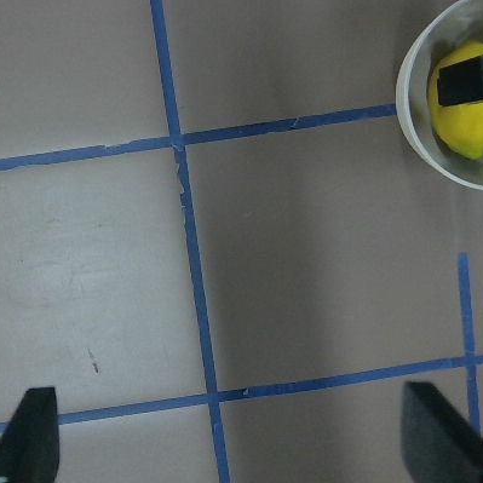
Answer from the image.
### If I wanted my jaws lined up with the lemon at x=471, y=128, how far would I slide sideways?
Something like 21.2 cm to the right.

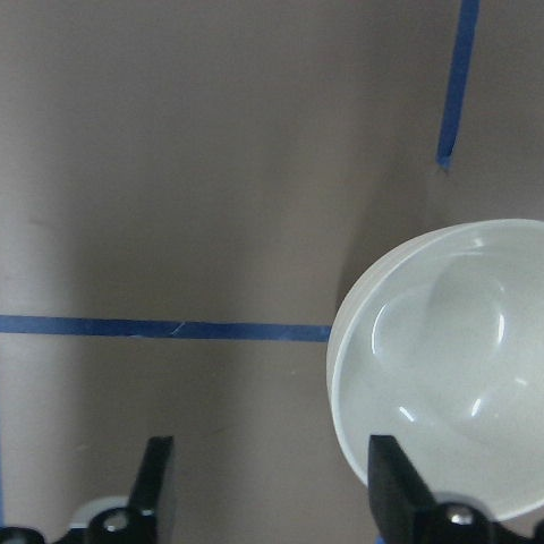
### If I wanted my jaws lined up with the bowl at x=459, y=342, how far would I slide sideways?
Something like 12.0 cm to the right.

